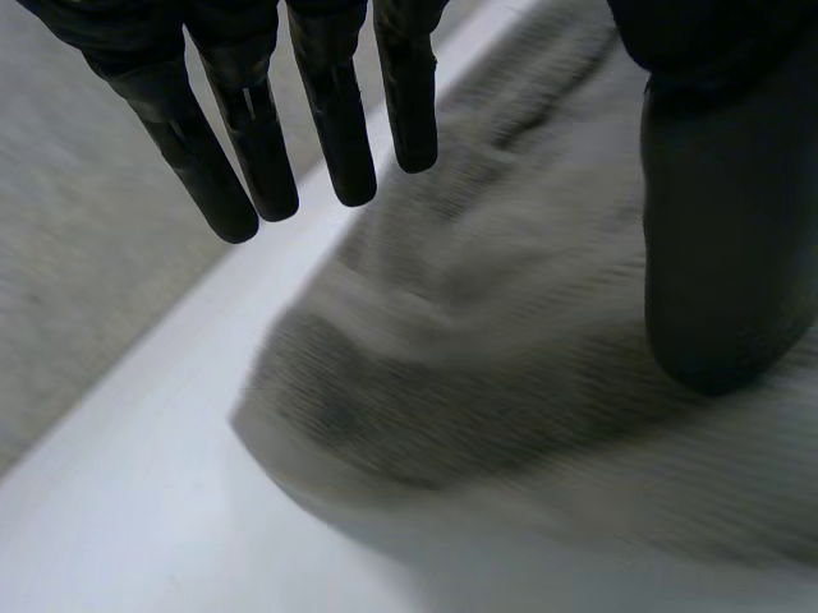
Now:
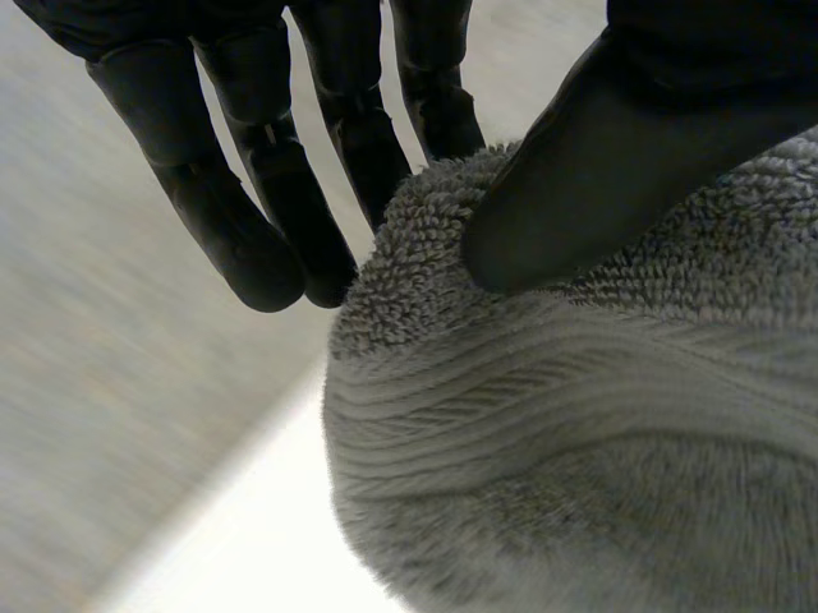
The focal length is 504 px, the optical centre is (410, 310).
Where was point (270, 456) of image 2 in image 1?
[105, 413]
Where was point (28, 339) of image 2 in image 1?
out of view
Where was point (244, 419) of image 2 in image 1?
[80, 380]
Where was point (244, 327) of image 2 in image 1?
[76, 279]
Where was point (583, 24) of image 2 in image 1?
out of view
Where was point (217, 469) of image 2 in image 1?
[48, 435]
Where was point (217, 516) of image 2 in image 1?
[42, 481]
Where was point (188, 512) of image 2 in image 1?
[10, 483]
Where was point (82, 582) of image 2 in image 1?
out of view
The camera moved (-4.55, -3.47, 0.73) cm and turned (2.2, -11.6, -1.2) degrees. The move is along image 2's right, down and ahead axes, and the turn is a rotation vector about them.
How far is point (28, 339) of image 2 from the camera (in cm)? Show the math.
Match in image 1: out of view, so can't triangulate
Estimated depth ≈ 46.8 cm
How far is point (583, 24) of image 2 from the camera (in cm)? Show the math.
Match in image 1: out of view, so can't triangulate
Estimated depth ≈ 71.0 cm
